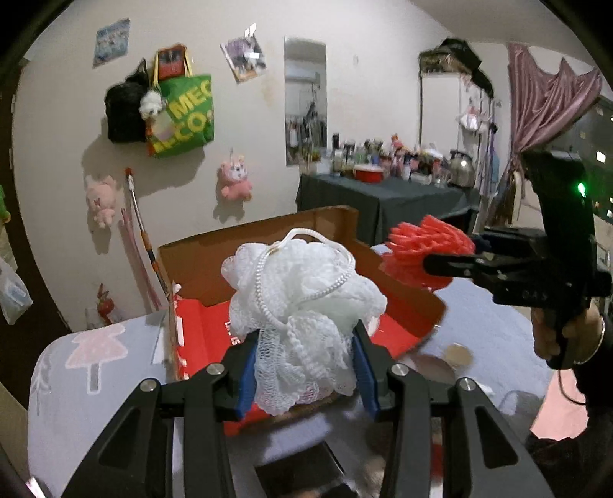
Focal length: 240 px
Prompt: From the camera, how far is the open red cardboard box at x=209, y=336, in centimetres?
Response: It's about 33.5 cm away.

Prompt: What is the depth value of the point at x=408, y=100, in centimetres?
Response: Approximately 150.0 cm.

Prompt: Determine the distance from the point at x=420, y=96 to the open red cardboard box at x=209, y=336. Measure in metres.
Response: Roughly 2.344 m in a straight line.

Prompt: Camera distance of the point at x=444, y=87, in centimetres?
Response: It's 127.5 cm away.

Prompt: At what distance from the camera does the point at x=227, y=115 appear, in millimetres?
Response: It's roughly 1021 mm from the lens.

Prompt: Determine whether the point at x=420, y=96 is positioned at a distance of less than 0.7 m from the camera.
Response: no

